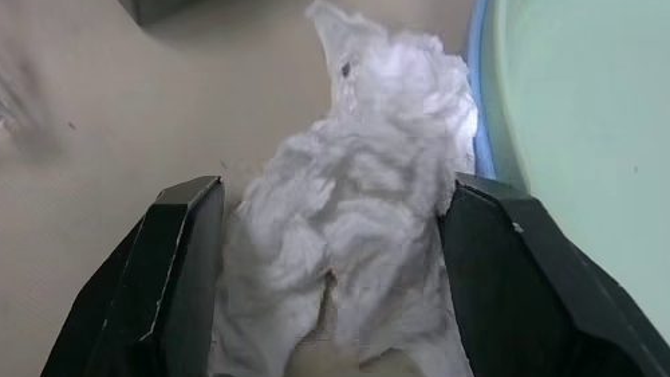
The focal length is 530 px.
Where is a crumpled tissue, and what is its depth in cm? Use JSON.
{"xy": [362, 212], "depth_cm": 9.7}
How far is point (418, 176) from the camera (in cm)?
9.7
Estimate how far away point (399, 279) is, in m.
0.096
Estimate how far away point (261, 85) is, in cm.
13.0
